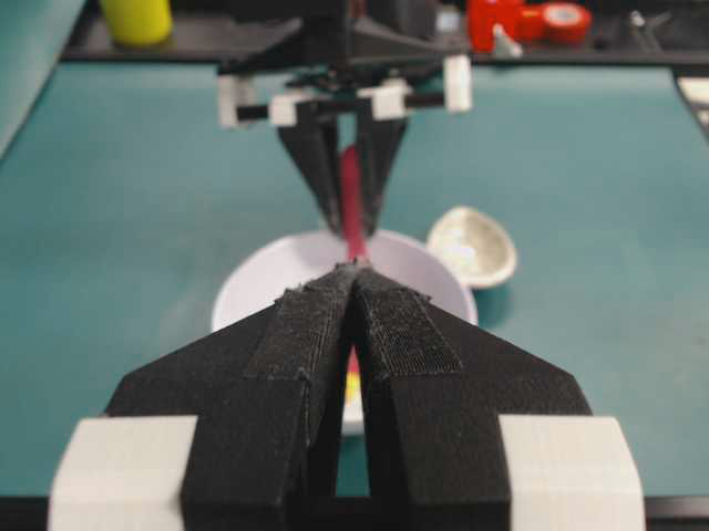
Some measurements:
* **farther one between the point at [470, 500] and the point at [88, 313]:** The point at [88, 313]
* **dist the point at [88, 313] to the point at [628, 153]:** 17.3 inches
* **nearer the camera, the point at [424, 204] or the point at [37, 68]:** The point at [424, 204]
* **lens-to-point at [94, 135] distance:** 23.5 inches
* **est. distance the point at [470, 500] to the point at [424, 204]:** 19.2 inches
